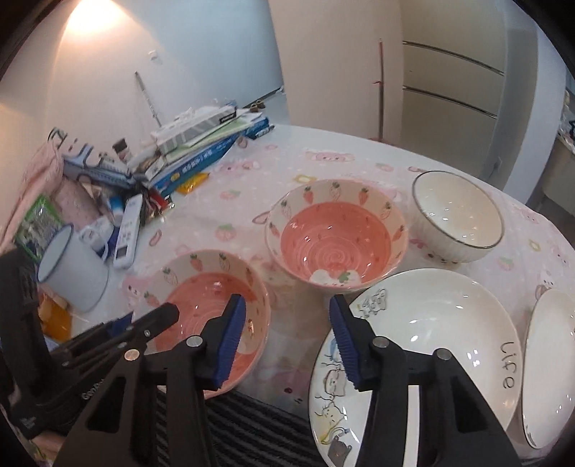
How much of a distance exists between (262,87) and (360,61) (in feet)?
7.679

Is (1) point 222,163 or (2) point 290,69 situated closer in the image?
(1) point 222,163

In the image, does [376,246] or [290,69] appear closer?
[376,246]

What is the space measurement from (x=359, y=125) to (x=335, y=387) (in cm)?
168.8

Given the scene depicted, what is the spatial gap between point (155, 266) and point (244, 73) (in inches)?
128.00

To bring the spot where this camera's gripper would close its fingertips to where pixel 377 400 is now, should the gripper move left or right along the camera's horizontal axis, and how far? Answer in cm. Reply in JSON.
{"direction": "right", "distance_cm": 2.5}

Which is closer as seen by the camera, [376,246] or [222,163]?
[376,246]

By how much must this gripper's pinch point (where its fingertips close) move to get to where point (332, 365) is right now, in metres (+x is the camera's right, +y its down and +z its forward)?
(0.032, 0.054, 0.014)

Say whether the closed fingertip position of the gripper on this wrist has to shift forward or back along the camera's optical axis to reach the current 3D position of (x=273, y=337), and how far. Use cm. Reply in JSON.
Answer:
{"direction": "forward", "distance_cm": 5.5}

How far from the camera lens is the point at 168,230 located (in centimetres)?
29.4

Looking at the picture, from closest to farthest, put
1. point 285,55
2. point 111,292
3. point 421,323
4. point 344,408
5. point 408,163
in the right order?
point 344,408 → point 421,323 → point 111,292 → point 408,163 → point 285,55

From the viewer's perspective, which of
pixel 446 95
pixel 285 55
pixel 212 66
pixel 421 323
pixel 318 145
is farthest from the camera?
pixel 212 66

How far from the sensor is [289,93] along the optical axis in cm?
149.9

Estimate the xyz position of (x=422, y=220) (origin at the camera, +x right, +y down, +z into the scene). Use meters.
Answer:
(0.124, -0.020, 0.175)

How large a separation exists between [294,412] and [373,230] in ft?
0.598

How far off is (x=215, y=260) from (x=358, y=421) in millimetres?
178

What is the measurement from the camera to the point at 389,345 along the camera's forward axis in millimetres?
70

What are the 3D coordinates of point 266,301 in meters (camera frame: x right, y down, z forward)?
(-0.014, 0.039, 0.143)

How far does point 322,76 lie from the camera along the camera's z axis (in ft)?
4.100

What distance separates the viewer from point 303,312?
0.195 metres

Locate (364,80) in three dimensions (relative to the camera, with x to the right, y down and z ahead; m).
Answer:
(0.521, -1.092, 1.124)

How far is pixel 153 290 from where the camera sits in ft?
0.557

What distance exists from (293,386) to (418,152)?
1.248 metres

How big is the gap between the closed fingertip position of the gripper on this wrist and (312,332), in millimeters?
72

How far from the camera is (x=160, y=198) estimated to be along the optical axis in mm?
341

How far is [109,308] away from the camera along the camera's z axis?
0.222 meters

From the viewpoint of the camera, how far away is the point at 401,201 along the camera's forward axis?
0.267m
